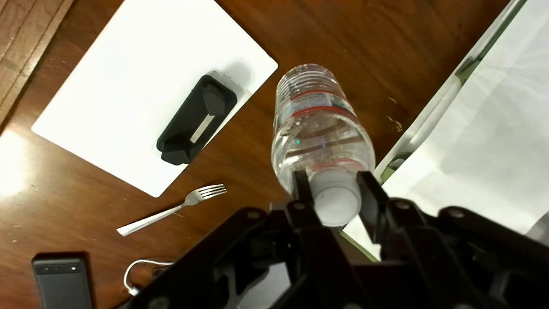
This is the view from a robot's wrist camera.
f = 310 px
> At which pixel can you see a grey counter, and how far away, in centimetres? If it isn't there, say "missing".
missing
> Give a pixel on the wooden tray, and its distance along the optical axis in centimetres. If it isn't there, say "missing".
missing
